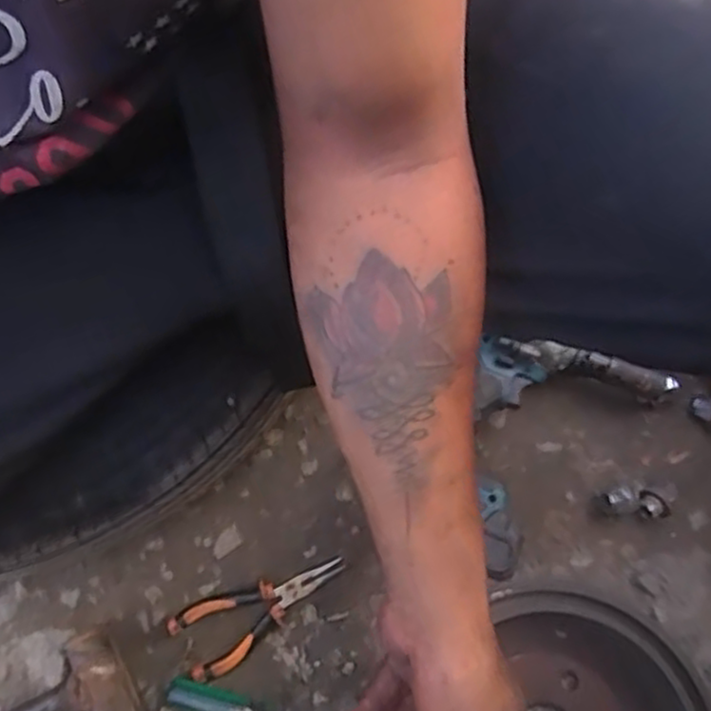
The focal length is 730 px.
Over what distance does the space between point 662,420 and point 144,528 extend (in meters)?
0.47

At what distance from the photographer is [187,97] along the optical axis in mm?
313

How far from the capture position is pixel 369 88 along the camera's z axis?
26.4cm

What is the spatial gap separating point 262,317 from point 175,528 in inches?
12.19

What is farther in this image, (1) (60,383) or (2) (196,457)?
(2) (196,457)

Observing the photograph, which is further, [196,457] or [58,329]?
[196,457]

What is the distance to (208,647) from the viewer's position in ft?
2.02

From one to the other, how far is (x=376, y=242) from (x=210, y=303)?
121 mm

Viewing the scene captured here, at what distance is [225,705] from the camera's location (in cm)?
59.0

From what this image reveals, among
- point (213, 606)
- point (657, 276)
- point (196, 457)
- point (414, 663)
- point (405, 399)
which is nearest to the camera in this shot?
point (657, 276)

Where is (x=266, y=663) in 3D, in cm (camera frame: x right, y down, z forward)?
(-7.5, 26.0, 61.9)

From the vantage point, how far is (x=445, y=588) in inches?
13.80

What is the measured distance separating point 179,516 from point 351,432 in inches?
13.91

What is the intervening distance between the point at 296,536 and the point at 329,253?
0.38 metres

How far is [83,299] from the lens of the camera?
0.39 m

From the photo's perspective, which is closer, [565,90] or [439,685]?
[565,90]

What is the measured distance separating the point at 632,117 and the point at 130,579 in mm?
544

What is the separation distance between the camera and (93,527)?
19.18 inches

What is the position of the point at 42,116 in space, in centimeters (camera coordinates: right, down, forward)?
(-11.9, -9.1, 27.9)

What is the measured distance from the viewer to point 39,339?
0.39 m

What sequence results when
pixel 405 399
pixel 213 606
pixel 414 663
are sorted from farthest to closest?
pixel 213 606 > pixel 414 663 > pixel 405 399

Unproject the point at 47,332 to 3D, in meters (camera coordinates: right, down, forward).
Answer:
(-0.163, -0.012, 0.387)

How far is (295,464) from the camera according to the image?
0.65 m
